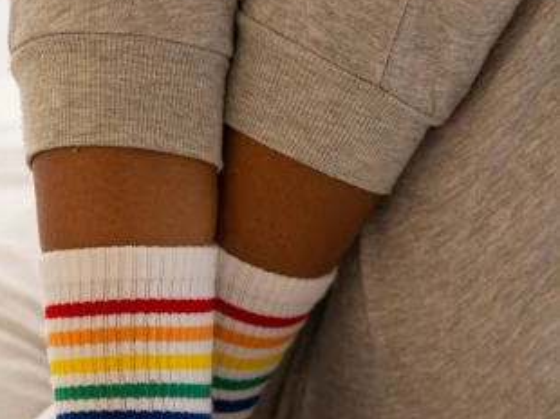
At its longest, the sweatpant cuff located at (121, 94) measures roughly 9.7 cm.
